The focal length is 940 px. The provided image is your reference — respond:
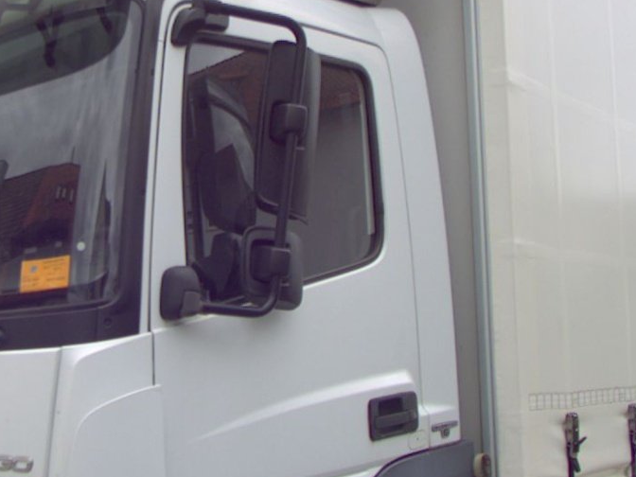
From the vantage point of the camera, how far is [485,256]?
132 inches

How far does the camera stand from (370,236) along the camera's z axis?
3064 millimetres

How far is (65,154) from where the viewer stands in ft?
14.2

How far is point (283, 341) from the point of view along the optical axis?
101 inches

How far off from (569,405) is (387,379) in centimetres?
90

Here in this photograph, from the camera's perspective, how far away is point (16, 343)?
85.6 inches

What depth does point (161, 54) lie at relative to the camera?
2.24m

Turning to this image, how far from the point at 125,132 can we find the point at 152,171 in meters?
0.12

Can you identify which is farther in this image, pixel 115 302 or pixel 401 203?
pixel 401 203

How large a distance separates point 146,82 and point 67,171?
2182mm

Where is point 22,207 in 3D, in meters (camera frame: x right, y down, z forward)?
(-1.37, -0.15, 4.26)

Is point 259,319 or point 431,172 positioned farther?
point 431,172

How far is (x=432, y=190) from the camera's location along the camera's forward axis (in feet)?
11.5

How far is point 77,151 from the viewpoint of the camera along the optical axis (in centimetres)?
432

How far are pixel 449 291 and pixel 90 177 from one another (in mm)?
1750

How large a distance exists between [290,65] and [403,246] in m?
0.80

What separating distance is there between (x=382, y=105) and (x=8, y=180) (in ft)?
6.68

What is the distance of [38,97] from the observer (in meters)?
4.03

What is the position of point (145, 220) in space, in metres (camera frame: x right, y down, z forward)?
(-0.40, -0.04, 2.18)

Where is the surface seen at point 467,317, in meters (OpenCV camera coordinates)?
(0.50, 0.27, 3.48)

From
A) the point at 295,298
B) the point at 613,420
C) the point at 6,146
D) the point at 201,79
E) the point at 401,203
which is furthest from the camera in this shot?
the point at 6,146

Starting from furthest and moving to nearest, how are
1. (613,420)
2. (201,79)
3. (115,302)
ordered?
(613,420) > (201,79) > (115,302)

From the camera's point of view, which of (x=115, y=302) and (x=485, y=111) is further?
(x=485, y=111)
